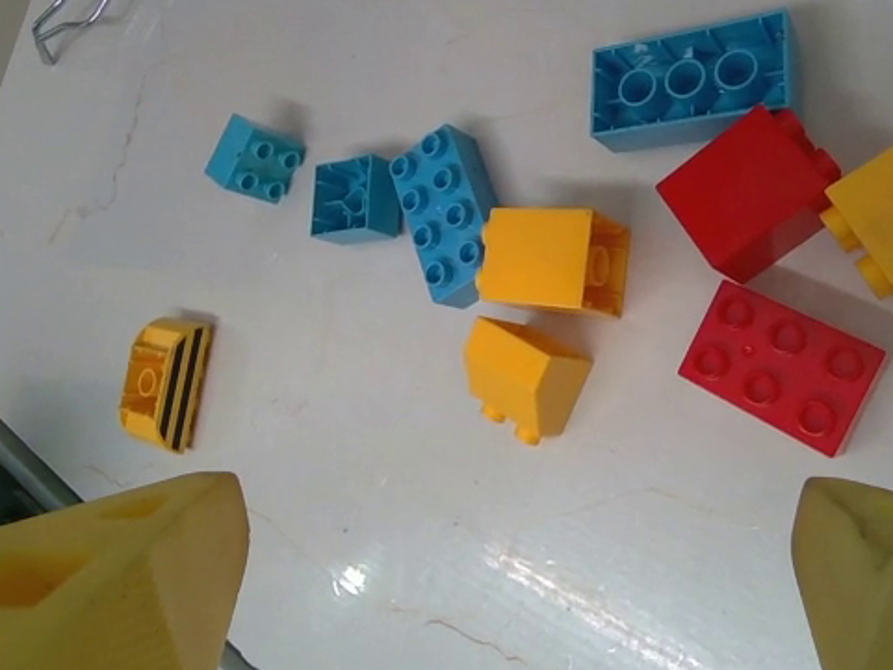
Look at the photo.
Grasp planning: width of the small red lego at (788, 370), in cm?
roughly 3.1 cm

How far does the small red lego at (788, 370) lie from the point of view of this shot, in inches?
roughly 7.9 in

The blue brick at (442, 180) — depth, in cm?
roughly 27.8 cm

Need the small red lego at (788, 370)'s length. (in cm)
roughly 4.7 cm

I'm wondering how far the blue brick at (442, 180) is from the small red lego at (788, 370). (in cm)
roughly 14.1 cm

